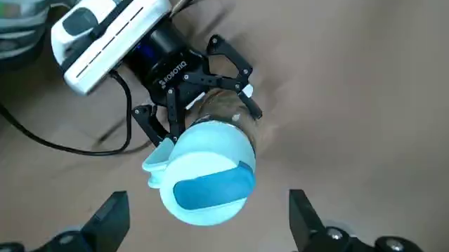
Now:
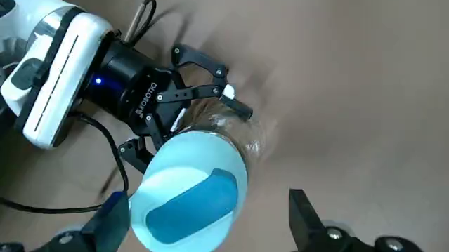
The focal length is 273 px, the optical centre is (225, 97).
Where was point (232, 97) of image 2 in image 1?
[249, 95]
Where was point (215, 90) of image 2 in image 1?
[237, 86]
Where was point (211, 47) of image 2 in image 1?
[240, 43]
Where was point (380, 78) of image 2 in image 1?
[375, 116]
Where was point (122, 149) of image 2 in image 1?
[136, 111]
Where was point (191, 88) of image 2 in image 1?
[216, 77]
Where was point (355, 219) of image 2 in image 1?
hidden
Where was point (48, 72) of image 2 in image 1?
[105, 30]
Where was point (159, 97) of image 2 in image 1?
[186, 77]
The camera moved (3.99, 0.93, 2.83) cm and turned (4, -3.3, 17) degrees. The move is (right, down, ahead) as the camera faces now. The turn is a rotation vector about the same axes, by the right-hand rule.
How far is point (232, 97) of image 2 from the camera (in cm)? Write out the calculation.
Same point in image 1: (249, 95)
Lens distortion: small
With the camera's turn undone = (249, 95) rotated by (-4, 3.3, -17) degrees = (266, 105)
Shift in x = 266 - 232 = 34 px
Pixels from centre = 266 - 225 = 41 px
Depth = (focal length * move right - pixels from centre * move ahead) / shift = (273 * 3.99 - 41 * 2.83) / 34 = (1089.27 - 116.03) / 34 = 973.24 / 34 = 28.6 cm
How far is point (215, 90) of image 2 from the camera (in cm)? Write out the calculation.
Same point in image 1: (237, 86)
Lens distortion: small
With the camera's turn undone = (237, 86) rotated by (-4, 3.3, -17) degrees = (252, 99)
Shift in x = 252 - 215 = 37 px
Pixels from centre = 252 - 225 = 27 px
Depth = (focal length * move right - pixels from centre * move ahead) / shift = (273 * 3.99 - 27 * 2.83) / 37 = (1089.27 - 76.41) / 37 = 1012.86 / 37 = 27.4 cm
